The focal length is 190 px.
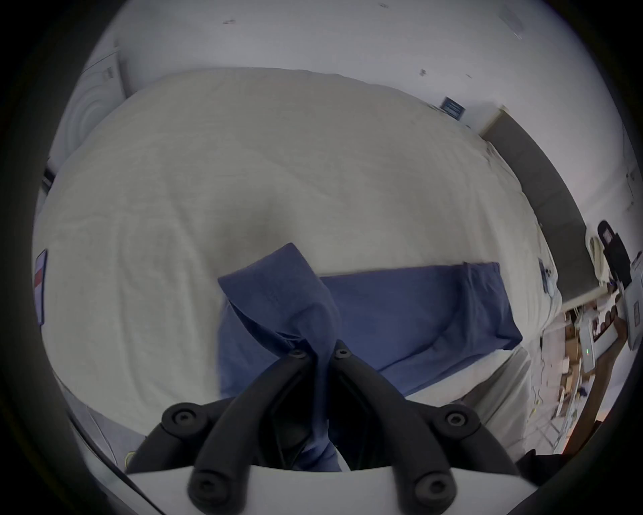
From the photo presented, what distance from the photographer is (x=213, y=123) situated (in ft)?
0.949

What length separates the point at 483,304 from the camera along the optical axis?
25.8 cm

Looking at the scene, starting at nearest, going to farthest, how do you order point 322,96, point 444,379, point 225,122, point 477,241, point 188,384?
point 188,384
point 444,379
point 225,122
point 477,241
point 322,96

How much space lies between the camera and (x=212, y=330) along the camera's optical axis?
175 millimetres

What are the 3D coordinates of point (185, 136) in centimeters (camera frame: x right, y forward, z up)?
(-27.1, 26.1, 24.0)

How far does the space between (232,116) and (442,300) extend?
534 mm

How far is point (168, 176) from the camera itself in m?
0.225

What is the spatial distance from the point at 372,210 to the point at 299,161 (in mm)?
145

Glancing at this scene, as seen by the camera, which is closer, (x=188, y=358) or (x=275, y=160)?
(x=188, y=358)

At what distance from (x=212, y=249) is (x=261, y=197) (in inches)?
3.81

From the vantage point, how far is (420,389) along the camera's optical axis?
20.1cm

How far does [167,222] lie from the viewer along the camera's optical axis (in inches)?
7.95

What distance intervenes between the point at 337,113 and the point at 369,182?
10.05 inches

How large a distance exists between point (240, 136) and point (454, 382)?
1.888 feet

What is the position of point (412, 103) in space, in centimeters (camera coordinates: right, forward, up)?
(43.0, 63.5, 73.5)

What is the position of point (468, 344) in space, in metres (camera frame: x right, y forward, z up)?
(0.227, 0.218, -0.134)

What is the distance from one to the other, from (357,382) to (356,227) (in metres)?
0.224

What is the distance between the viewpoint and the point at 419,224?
0.302 meters

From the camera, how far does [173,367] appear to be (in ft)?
0.478

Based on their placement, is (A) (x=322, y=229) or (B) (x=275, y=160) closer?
(A) (x=322, y=229)

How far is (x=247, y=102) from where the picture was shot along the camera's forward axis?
346 mm

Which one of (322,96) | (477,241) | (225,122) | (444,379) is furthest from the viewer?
(322,96)

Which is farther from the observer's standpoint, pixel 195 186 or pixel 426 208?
pixel 426 208
